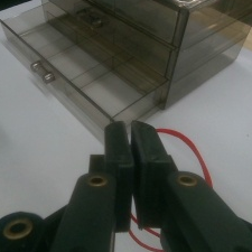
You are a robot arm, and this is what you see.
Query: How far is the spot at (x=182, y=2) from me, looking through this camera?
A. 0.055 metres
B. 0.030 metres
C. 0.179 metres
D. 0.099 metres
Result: C
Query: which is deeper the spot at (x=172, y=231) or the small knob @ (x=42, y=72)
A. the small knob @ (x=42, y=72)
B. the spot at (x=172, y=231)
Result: A
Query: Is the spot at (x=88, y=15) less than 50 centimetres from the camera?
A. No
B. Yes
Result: B
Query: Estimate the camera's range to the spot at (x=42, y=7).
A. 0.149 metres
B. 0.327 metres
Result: B
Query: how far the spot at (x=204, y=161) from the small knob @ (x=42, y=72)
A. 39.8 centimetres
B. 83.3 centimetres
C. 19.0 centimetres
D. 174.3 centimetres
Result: C
